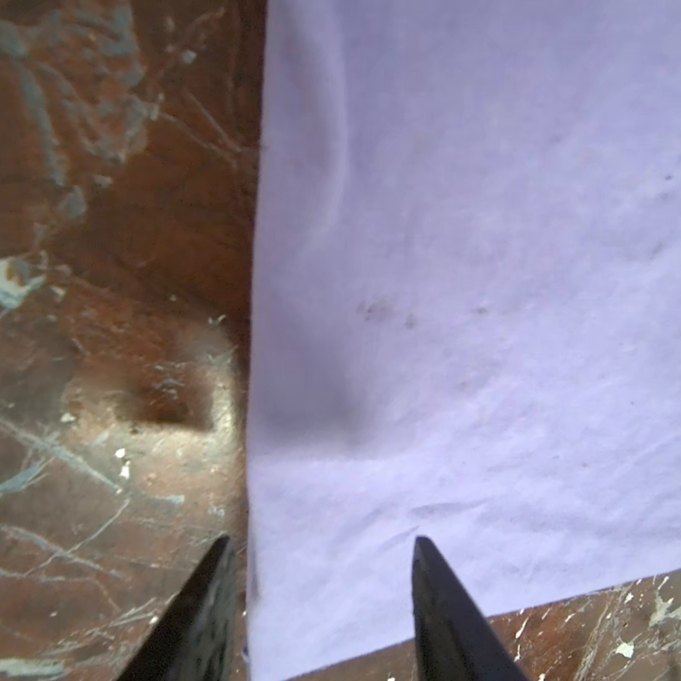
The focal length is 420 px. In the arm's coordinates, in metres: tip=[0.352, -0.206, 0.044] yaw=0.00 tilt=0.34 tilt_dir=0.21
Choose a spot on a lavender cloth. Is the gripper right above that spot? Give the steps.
Lavender cloth: at (587, 239)
Where the gripper would land: (283, 469)
Offset right in the picture ~ 0.070 m
Offset up in the picture ~ 0.063 m
Picture right, in the arm's axes = (cos(yaw), sin(yaw)) = (cos(0.00), sin(0.00)) = (1.000, 0.000)
Picture up, in the arm's axes = (-sin(yaw), cos(yaw)) = (0.000, 1.000)
Move = offset right * picture right + offset up * picture up = 0.070 * (1.000, 0.000) + 0.063 * (0.000, 1.000) = (0.070, 0.063) m
Target = tip + move = (0.352, -0.206) + (0.070, 0.063) = (0.422, -0.143) m
Distance to move = sqrt(0.070**2 + 0.063**2) = 0.094 m
Lined up (within 0.02 m)? 0.094 >= 0.02, so no
